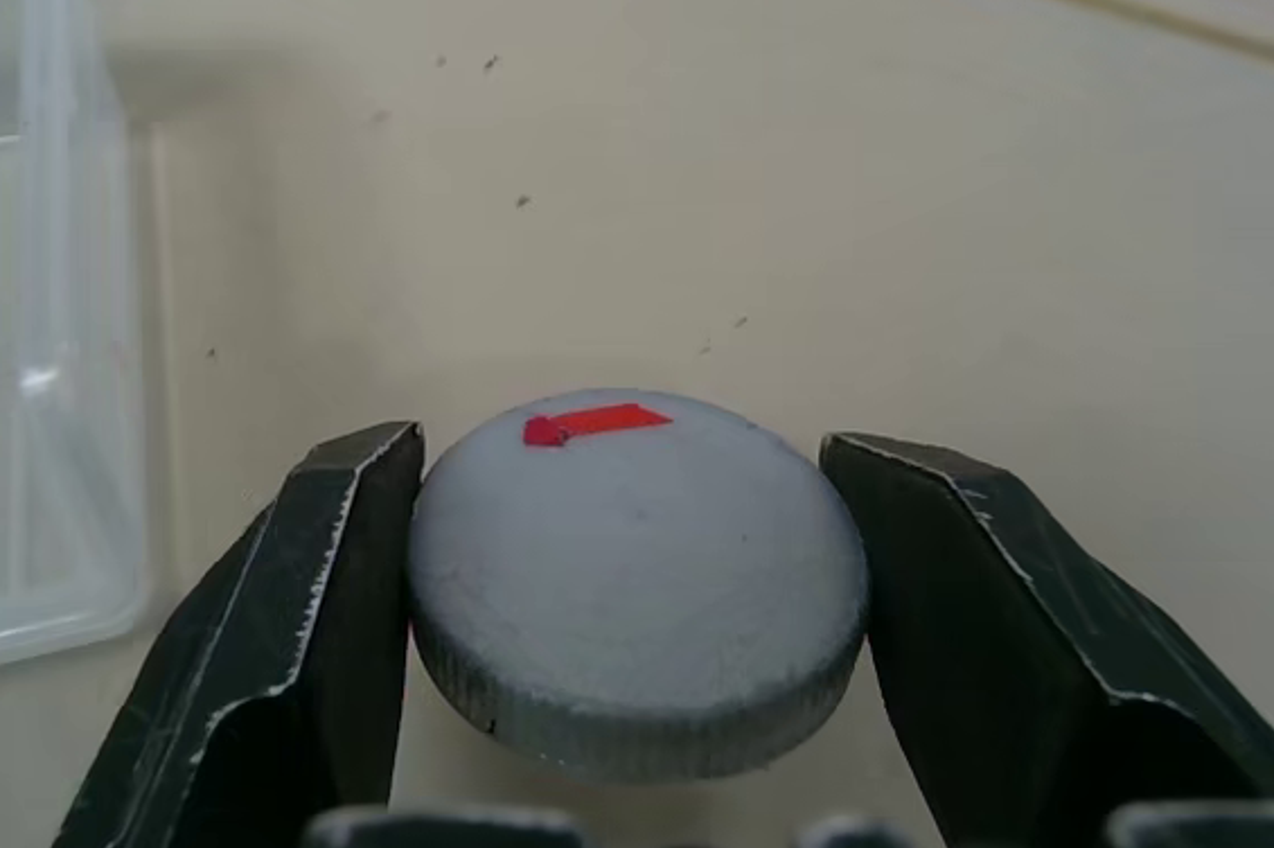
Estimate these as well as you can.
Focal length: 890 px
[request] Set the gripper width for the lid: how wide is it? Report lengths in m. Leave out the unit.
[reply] 0.044
